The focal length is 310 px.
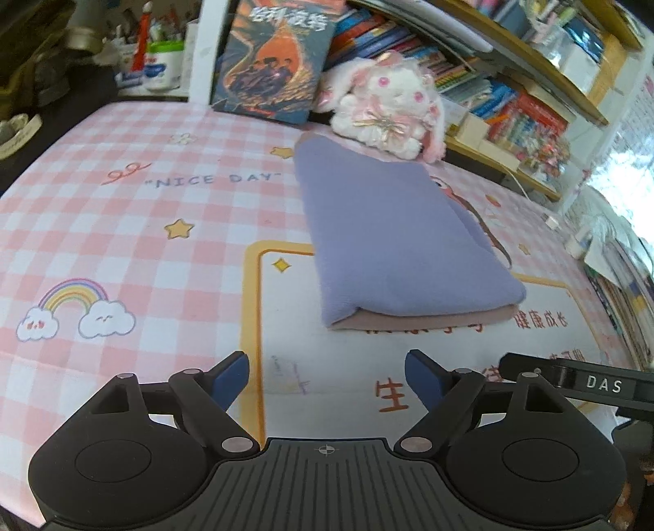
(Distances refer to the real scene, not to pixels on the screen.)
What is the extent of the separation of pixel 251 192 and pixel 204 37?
323 mm

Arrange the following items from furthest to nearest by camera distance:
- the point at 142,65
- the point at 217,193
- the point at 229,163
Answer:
the point at 142,65, the point at 229,163, the point at 217,193

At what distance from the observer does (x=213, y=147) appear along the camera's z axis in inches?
13.45

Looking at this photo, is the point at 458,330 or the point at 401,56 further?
the point at 401,56

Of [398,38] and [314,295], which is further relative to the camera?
[398,38]

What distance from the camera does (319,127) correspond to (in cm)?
46.6

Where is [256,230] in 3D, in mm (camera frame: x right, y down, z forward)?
(-63, -45, 263)

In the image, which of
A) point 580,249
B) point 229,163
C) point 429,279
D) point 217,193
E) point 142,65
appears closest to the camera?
point 429,279

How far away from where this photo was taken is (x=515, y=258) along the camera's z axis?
1.265 ft

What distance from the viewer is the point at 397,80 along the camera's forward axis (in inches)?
15.18

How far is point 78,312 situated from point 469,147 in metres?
0.72

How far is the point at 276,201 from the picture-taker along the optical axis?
0.981ft

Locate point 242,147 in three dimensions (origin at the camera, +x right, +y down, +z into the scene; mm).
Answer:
(-110, -173, 357)

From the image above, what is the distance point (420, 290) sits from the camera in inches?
8.35

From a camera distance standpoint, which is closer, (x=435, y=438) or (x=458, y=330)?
(x=435, y=438)

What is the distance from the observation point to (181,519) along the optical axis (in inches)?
1.40

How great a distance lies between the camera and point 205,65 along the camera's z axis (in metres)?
0.38

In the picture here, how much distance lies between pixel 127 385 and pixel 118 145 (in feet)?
1.20

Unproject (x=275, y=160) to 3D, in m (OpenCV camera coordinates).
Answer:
(-0.065, -0.151, 0.355)

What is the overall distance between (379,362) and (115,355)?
180 mm

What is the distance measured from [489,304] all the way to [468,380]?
16.0cm

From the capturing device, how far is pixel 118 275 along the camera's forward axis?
190 millimetres

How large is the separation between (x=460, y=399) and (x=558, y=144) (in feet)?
2.76
